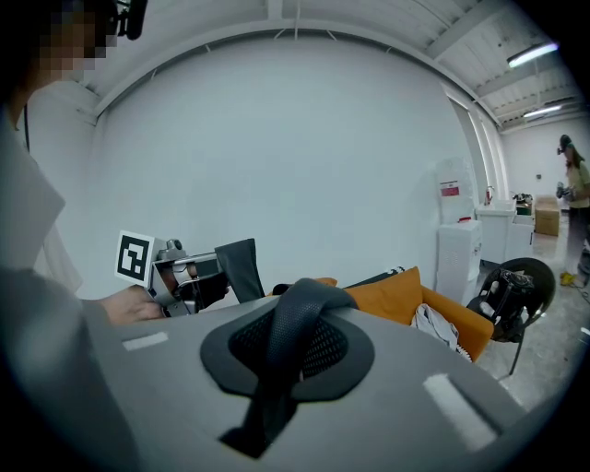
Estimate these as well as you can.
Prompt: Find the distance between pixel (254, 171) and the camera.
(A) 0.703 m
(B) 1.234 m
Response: (A) 0.703 m

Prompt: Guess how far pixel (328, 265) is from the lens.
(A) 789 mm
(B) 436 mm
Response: (A) 789 mm

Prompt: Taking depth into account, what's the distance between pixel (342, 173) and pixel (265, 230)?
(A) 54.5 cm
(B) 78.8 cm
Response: (A) 54.5 cm

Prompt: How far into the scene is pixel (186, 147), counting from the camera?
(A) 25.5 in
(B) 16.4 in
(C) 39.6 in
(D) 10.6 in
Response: (A) 25.5 in

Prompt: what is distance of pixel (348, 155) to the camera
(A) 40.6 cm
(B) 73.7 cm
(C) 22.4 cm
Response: (B) 73.7 cm

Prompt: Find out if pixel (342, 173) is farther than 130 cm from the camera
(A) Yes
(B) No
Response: (B) No

